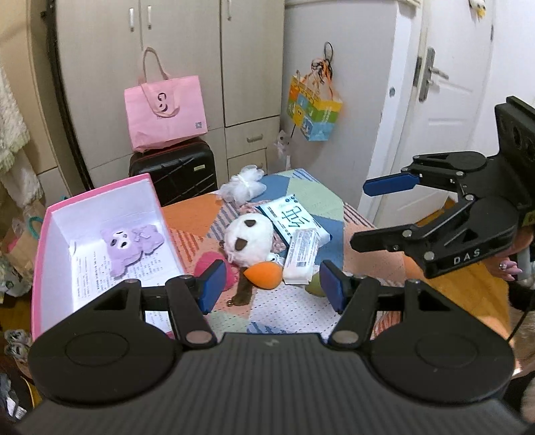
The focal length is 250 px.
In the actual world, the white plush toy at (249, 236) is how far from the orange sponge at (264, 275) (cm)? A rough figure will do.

6 cm

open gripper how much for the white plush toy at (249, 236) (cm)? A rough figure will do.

7 cm

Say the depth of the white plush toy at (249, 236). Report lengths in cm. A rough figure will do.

35 cm

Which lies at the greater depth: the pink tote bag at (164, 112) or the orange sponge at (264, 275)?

the pink tote bag

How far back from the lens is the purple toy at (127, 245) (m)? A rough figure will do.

0.35 m

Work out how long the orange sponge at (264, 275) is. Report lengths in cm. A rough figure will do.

5 cm

